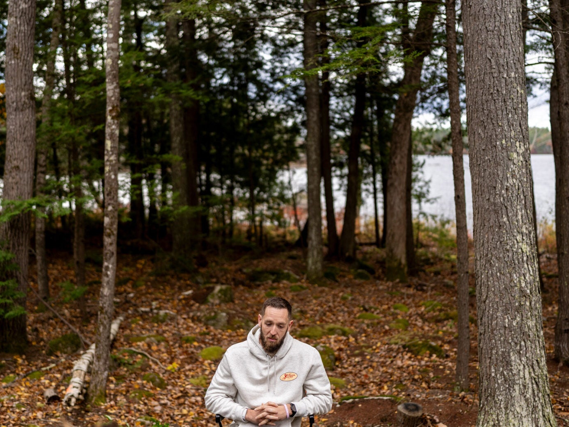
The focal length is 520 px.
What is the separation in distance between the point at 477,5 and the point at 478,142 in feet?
4.24

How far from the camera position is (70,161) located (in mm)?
11702

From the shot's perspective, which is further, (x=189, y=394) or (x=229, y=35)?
(x=229, y=35)

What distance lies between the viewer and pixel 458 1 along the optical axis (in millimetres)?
8792

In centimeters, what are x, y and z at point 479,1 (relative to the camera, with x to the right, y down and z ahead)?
(183, -198, 487)

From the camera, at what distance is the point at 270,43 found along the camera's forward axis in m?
16.6

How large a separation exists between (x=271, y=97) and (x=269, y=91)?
346 mm

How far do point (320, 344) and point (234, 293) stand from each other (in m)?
4.19

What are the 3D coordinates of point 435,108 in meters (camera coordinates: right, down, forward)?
(4.86, -3.38, 16.79)

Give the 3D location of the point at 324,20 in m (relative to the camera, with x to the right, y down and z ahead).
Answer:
(1.07, -5.17, 13.82)

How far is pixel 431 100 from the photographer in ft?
54.1

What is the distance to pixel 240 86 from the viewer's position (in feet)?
60.4

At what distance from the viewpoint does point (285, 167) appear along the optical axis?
2201 centimetres

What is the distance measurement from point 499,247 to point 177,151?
10.8m

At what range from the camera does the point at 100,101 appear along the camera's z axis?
33.9 feet

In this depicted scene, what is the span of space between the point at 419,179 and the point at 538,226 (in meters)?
5.11

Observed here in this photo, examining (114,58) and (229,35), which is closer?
(114,58)

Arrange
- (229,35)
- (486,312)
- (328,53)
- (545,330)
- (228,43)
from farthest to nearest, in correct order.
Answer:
1. (228,43)
2. (229,35)
3. (545,330)
4. (328,53)
5. (486,312)

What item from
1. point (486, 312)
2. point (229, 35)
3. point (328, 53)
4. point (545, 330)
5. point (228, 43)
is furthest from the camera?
point (228, 43)

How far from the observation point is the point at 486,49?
15.8 ft

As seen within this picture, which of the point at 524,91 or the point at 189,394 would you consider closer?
the point at 524,91

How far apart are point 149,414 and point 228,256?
11235 mm

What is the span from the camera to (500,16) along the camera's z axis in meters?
4.80
